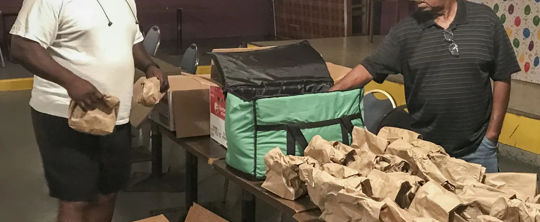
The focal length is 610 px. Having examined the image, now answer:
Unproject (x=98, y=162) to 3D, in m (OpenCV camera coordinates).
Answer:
(-0.66, 0.20, 2.40)

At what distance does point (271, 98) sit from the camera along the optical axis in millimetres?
2065

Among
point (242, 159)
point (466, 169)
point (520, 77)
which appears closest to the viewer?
point (466, 169)

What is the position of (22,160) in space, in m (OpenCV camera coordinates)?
(-1.75, 0.35, 4.43)

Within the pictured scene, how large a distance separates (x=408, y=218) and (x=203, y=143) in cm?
126

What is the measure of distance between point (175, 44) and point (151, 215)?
6375 millimetres

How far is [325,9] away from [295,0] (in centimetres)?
94

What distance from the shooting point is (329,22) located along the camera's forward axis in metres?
9.38

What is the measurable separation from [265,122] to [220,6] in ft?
27.8

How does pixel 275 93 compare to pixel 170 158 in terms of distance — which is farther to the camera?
pixel 170 158

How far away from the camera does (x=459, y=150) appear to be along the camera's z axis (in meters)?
2.39

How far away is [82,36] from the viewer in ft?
7.21

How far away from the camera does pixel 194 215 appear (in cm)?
237

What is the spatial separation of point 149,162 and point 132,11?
2.17m

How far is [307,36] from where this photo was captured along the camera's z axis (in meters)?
9.98

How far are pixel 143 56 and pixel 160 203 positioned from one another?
1.32 meters

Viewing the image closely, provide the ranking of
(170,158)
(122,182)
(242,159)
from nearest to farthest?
(242,159)
(122,182)
(170,158)

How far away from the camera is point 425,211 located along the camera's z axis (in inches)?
61.3

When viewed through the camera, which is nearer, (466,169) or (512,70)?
(466,169)

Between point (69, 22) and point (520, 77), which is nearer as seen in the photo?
point (69, 22)

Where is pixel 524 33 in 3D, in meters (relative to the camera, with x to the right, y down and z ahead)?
(2.40, -0.73, 5.61)

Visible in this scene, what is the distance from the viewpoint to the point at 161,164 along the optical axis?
13.4 feet

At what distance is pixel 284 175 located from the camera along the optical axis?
1936mm
